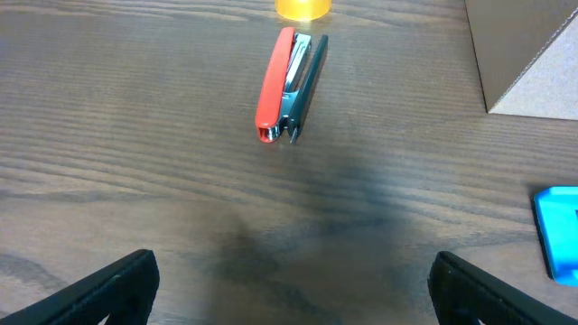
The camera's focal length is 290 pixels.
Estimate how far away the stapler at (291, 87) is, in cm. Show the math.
Real size ≈ 3.7 cm
Endpoints: (264, 78), (312, 94)
Apparent size = √((312 - 264)² + (94 - 78)²) = 51 px
Distance = focal length · real size / apparent size = 290 · 3.7 / 51 = 21.0 cm
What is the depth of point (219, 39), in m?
0.264
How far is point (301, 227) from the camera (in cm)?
18.0
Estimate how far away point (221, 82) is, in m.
0.239
